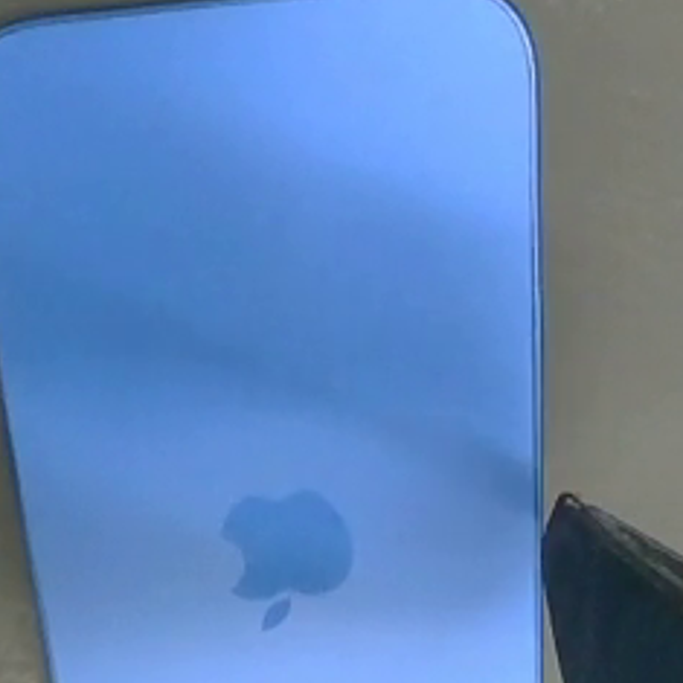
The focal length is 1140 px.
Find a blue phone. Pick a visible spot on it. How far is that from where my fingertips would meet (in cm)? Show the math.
Where the fingertips would meet: at (212, 527), depth: about 14.9 cm
Blue phone: at (251, 204), depth: about 14.3 cm
Ahead = object depth - fingertip depth = 14.3 - 14.9 = -0.6 cm
Right of the fingertips: about 0.5 cm
Down from the fingertips: about -4.1 cm
Straight-line distance = sqrt(ahead^2 + right^2 + down^2) = sqrt((-0.6)^2 + 0.5^2 + (-4.1)^2) = 4.2 cm
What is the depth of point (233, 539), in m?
0.159
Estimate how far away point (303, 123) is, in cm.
14.0
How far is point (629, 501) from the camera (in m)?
0.166
